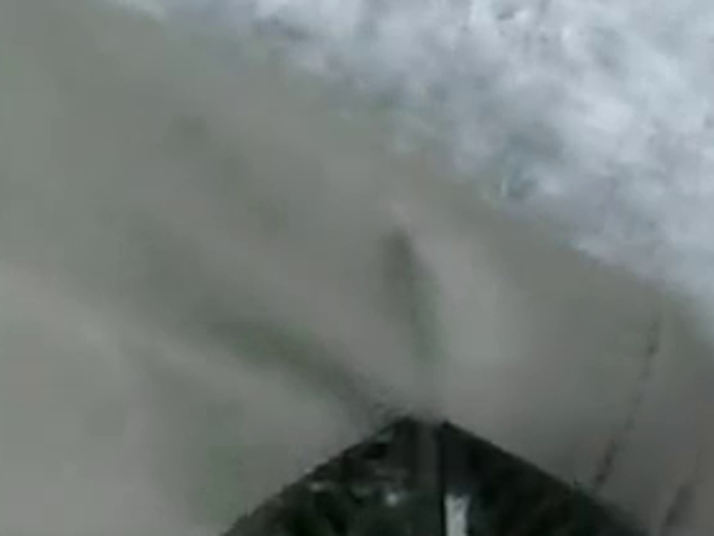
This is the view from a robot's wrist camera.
How much distance lies between the surface at (628,276) and the surface at (641,19), point to point? A rough figure will do.
Answer:
3 centimetres
Depth estimate for the surface at (572,412), please.
A. 19 centimetres
B. 13 centimetres
Answer:
B
How far is the surface at (330,399) from the surface at (572,208)?
A. 6 centimetres
B. 10 centimetres
C. 3 centimetres
D. 18 centimetres
Answer:
C
How far is the surface at (641,19) from me, looking through this camera?
A. 8 centimetres
B. 11 centimetres
Answer:
B
Looking at this photo, what's the depth of the surface at (297,70)?
A. 12 centimetres
B. 23 centimetres
C. 6 centimetres
Answer:
A
the depth at the surface at (330,399)?
A. 7 centimetres
B. 13 centimetres
Answer:
B
From where this photo was taken, how far away is the surface at (628,276)?
A. 81 centimetres
B. 23 centimetres
C. 12 centimetres
D. 43 centimetres
Answer:
C
What depth would a depth sensor at the camera report for the surface at (559,105)?
A. 5 centimetres
B. 26 centimetres
C. 12 centimetres
D. 56 centimetres
Answer:
C
